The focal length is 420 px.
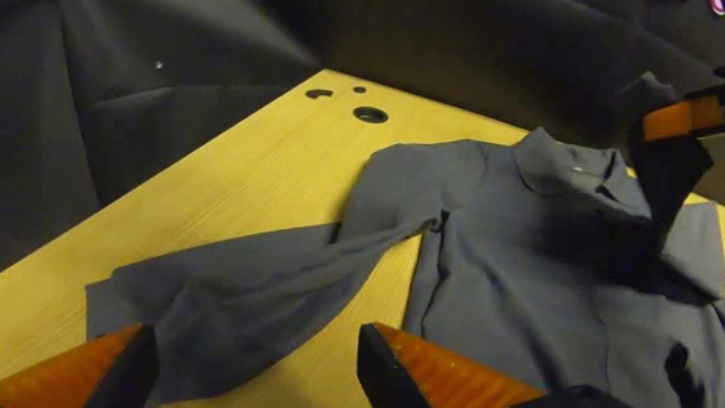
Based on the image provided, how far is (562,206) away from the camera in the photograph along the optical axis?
48.5cm

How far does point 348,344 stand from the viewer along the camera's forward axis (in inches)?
11.58

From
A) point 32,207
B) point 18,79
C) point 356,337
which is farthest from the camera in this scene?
point 32,207

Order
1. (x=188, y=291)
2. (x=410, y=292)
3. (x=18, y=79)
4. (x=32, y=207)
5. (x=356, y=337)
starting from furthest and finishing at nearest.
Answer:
(x=32, y=207), (x=18, y=79), (x=410, y=292), (x=356, y=337), (x=188, y=291)

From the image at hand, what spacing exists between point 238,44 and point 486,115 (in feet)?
1.46

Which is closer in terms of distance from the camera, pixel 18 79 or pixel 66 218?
pixel 18 79

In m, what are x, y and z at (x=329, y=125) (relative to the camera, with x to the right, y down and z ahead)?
(-0.044, -0.123, 0.561)

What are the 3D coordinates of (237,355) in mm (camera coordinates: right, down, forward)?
(-78, 121, 257)

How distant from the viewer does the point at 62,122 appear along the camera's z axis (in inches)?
20.72

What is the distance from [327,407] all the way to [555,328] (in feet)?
0.69

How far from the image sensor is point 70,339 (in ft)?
0.75

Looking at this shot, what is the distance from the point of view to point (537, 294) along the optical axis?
1.190 ft

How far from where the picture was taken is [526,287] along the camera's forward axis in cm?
36.7

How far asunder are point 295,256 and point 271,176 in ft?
0.54

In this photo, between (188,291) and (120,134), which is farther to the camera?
(120,134)

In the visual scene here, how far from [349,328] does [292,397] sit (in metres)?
0.08

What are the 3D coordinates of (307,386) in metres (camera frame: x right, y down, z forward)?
(-0.030, 0.143, 0.258)

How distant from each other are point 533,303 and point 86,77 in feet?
2.33

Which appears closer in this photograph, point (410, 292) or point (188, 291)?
point (188, 291)

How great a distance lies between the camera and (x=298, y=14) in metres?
0.62

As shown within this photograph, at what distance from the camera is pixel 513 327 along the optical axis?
32.7 centimetres

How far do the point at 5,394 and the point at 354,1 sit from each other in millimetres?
652

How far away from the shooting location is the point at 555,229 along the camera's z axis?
0.45m
